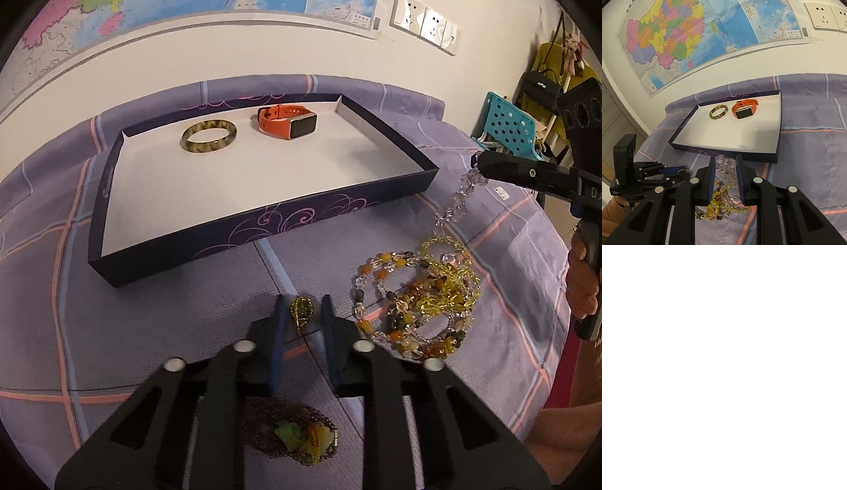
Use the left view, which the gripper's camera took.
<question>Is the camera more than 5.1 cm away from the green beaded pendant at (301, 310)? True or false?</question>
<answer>True.</answer>
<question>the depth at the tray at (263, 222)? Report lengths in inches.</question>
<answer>It's 5.6 in away.</answer>
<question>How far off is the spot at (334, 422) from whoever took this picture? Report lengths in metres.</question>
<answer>The camera is 0.093 m from the spot at (334, 422).</answer>
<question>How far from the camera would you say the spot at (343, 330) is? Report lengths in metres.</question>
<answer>Its depth is about 0.088 m.</answer>
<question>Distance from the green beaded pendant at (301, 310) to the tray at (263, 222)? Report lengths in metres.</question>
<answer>0.058 m</answer>
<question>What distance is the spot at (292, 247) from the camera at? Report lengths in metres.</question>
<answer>That's 0.156 m.</answer>
